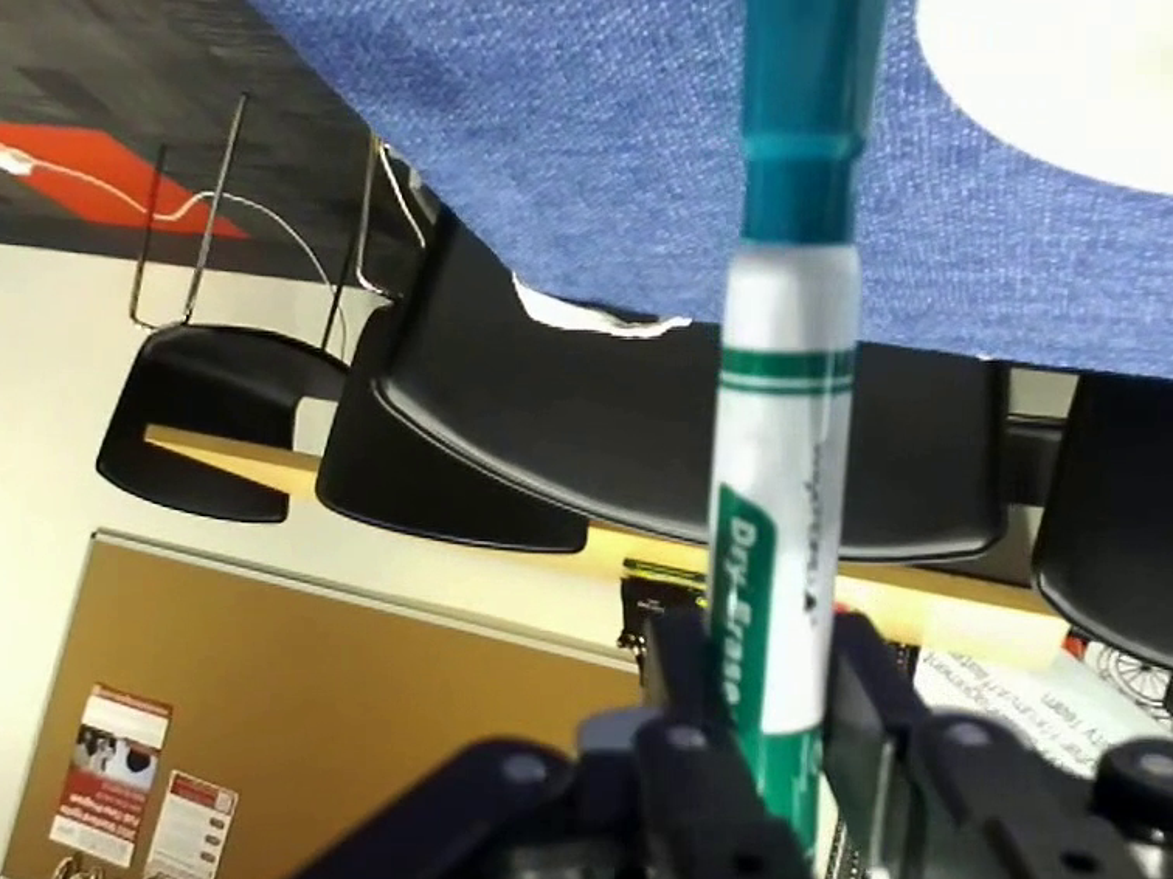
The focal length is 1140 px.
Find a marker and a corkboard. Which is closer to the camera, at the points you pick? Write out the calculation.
Marker: at (770, 382), depth ≈ 14.4 cm
Corkboard: at (329, 692), depth ≈ 307.1 cm
Depths: 14.4 < 307.1
Answer: marker
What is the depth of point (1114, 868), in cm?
9.7
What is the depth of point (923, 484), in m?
0.862
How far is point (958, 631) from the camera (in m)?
1.918
